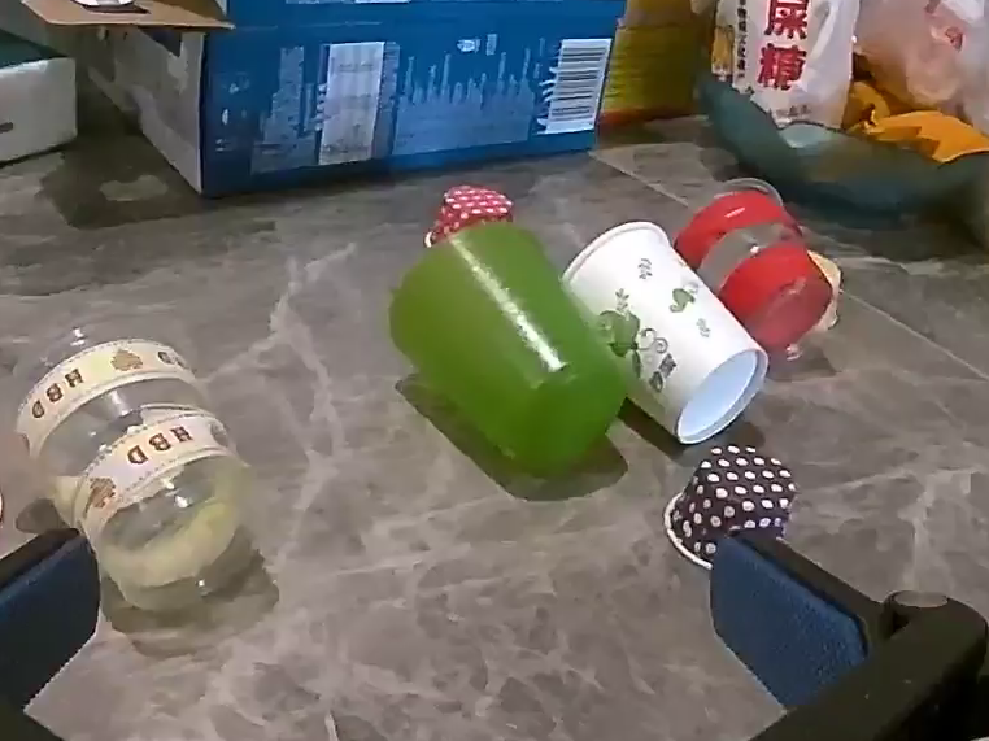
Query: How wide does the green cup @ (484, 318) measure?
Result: About 0.062 m
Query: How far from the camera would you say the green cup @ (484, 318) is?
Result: About 0.367 m
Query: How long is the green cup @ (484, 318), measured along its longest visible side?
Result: About 0.101 m
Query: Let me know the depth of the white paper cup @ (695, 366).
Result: About 0.374 m
